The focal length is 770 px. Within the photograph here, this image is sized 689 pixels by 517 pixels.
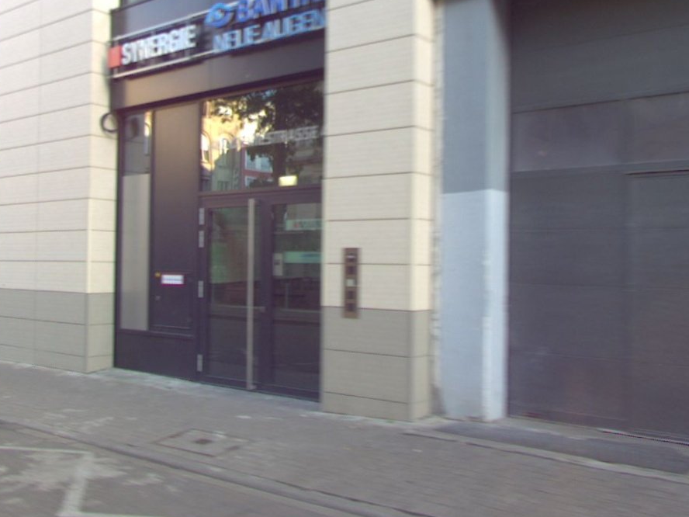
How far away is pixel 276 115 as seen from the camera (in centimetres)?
2672

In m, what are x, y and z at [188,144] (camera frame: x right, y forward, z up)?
(-2.01, 9.79, 1.42)

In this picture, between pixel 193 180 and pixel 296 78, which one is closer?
pixel 296 78

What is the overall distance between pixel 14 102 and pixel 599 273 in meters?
8.83

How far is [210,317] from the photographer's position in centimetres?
968

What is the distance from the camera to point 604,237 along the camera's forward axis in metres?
7.07

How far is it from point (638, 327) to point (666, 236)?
0.78m

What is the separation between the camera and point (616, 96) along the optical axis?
23.0 feet

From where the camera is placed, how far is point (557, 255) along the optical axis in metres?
7.31

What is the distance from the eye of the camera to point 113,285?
1062 centimetres

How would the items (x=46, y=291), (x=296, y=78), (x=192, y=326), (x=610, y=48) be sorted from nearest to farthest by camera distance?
(x=610, y=48), (x=296, y=78), (x=192, y=326), (x=46, y=291)

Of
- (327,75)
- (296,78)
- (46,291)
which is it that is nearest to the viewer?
(327,75)

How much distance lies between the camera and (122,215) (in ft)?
34.6

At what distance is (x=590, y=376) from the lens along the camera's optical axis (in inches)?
282

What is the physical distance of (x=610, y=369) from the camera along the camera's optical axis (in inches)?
277

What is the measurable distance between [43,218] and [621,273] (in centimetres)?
789

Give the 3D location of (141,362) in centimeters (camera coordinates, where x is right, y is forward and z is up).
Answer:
(-275, 1031, -137)

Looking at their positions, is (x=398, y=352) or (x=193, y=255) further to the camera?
(x=193, y=255)

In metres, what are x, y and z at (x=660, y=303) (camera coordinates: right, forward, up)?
(2.63, 6.78, -0.37)

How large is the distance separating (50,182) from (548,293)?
7134 mm

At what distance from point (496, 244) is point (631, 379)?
1597mm

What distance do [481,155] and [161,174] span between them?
15.2ft

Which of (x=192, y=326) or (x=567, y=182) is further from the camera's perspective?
(x=192, y=326)
